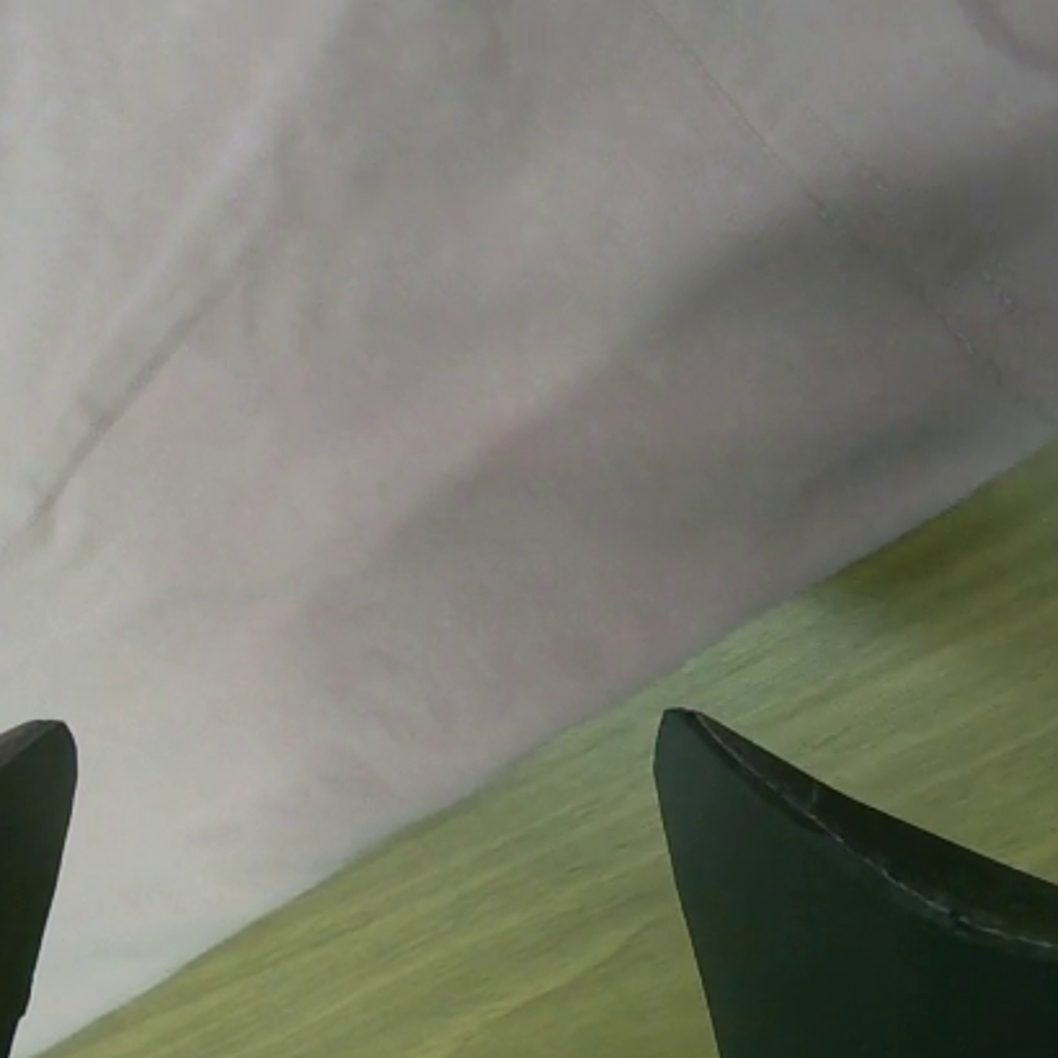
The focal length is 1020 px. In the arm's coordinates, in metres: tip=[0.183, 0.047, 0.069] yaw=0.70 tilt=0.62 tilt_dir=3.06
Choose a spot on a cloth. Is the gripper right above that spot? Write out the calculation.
Cloth: pixel (292, 388)
Spot straight below the gripper: (504, 591)
Gap right in the image ≈ -0.043 m
Gap up in the image ≈ 0.035 m
Image right, in the arm's axes = (cos(yaw), sin(yaw)) = (cos(0.70), sin(0.70)) = (0.765, 0.644)
Image up, in the arm's axes = (-sin(yaw), cos(yaw)) = (-0.644, 0.765)
Move = gap right × image right + gap up × image up = -0.043 × (0.765, 0.644) + 0.035 × (-0.644, 0.765) = (-0.055, -0.001) m
Target = tip + move = (0.183, 0.047) + (-0.055, -0.001) = (0.128, 0.046) m
Distance to move = √((-0.055)² + (-0.001)²) = 0.055 m
Lined up (within 0.02 m)? 0.055 ≥ 0.02, so no
